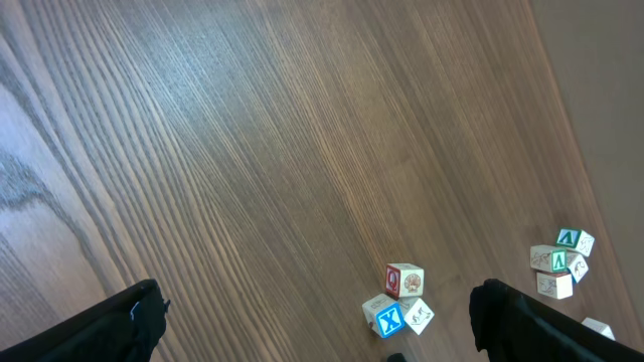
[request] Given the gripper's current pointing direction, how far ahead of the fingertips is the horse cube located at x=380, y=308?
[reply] roughly 18.1 cm
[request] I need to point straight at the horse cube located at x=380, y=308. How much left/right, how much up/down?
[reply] right: 6.3 cm, then down: 20.1 cm
